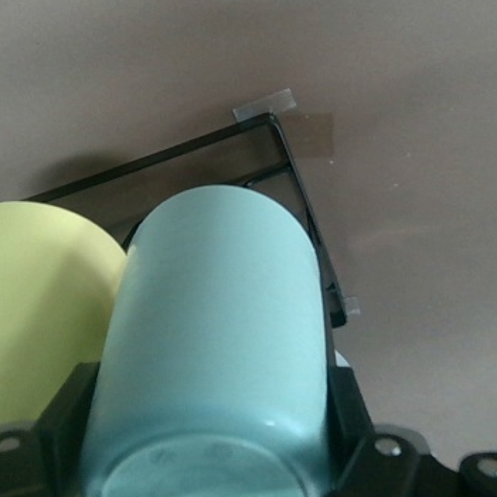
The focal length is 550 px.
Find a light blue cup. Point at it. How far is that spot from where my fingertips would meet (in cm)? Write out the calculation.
Where the fingertips would meet: pixel (218, 391), depth ≈ 16.4 cm
Light blue cup: pixel (204, 438), depth ≈ 11.8 cm
Ahead = object depth − fingertip depth = 11.8 − 16.4 = -4.6 cm
Right of the fingertips ≈ 0.0 cm
Down from the fingertips ≈ -0.7 cm
Straight-line distance = √(ahead² + right² + down²) = √((-4.6)² + 0.0² + (-0.7)²) = 4.7 cm
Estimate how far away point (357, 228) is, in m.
0.301
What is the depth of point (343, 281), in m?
0.316
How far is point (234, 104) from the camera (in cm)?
27.0
